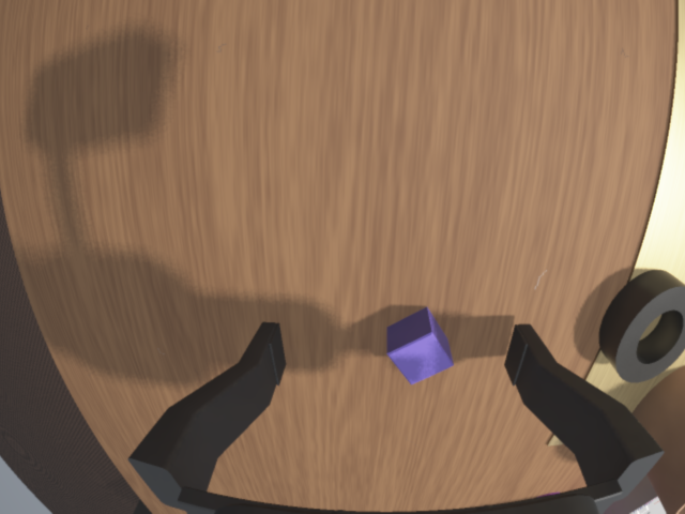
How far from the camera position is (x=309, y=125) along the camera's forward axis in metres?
0.123

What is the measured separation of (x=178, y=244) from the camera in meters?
0.149

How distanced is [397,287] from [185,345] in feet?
0.378

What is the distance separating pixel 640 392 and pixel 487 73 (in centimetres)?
20.9

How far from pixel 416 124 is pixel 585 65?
7.4 centimetres

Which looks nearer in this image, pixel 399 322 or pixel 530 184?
pixel 530 184

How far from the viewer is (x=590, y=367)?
0.151 metres

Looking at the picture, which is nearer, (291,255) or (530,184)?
(530,184)

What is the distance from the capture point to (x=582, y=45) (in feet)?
0.315

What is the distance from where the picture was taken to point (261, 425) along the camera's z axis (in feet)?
0.625

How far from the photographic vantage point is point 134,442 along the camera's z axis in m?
0.227

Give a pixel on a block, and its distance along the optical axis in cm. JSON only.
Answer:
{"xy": [419, 346], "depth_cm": 13.1}

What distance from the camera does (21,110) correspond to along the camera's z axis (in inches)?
5.11

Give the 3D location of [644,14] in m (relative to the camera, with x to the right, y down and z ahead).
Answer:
(0.123, -0.103, 0.083)

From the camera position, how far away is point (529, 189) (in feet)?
0.400

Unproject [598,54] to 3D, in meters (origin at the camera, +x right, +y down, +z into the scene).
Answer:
(0.098, -0.080, 0.096)

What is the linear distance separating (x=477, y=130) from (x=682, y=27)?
4.68 inches
